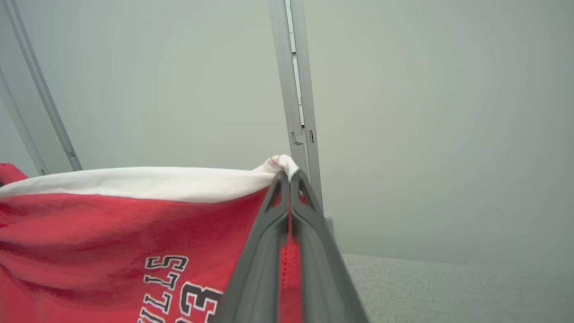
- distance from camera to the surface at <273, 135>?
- Roughly 64.3 centimetres.
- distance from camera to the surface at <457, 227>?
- Roughly 58.0 centimetres.
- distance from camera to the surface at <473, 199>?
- Roughly 54.8 centimetres.
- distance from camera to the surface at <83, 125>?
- Roughly 87.2 centimetres.
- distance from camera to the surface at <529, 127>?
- Roughly 46.8 centimetres.
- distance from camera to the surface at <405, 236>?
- Roughly 63.3 centimetres.
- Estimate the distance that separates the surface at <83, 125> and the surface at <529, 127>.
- Roughly 136.0 centimetres.
